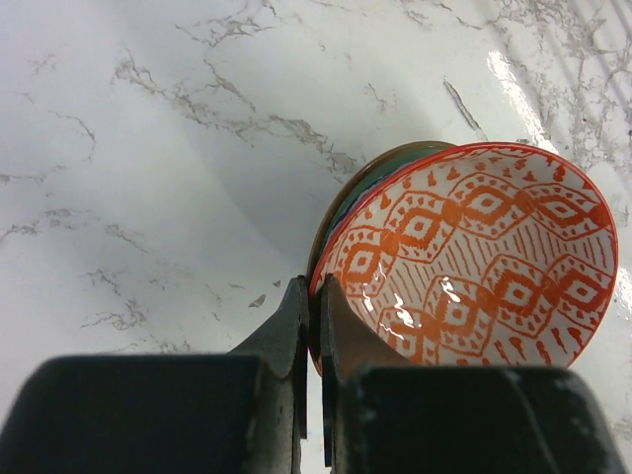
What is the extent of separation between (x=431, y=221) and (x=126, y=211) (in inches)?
6.34

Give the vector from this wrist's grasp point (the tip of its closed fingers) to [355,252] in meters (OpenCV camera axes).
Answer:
(0.017, -0.012, 0.022)

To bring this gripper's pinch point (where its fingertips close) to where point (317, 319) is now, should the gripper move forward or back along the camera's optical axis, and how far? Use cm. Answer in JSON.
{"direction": "back", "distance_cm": 4.8}

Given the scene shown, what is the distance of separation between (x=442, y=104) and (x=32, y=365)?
28.1 centimetres

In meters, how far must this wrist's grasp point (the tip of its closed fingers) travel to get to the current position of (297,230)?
0.084

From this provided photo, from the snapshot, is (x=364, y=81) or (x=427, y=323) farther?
(x=364, y=81)

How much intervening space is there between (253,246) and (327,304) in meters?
0.122

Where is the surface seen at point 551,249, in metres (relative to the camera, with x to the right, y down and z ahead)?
(0.100, 0.005, 0.168)

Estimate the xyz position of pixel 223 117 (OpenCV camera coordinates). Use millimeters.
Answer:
(-55, -68, 215)

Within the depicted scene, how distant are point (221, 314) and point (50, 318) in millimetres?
92

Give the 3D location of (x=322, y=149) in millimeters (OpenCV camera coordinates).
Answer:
(0, -52, 227)

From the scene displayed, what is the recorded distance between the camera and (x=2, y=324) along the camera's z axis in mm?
207

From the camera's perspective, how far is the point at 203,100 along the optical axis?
21.3 cm

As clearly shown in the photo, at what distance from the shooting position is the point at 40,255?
0.206 metres

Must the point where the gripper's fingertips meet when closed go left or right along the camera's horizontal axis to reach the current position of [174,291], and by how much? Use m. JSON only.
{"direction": "left", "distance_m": 0.083}

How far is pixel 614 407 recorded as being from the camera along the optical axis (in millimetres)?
284

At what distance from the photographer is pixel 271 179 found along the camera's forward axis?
0.223 m

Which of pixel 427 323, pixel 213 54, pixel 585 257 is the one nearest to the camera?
pixel 585 257

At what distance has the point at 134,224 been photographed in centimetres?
21.3

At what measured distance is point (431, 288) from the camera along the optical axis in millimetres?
186

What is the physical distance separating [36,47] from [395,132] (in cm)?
19.7

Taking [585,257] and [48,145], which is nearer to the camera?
[585,257]

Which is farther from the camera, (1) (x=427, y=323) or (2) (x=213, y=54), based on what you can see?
(2) (x=213, y=54)

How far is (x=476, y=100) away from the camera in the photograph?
0.786 feet

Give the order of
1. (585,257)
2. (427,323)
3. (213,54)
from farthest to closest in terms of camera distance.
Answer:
(213,54) → (427,323) → (585,257)

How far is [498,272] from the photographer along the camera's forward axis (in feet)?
0.589

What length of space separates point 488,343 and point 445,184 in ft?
0.254
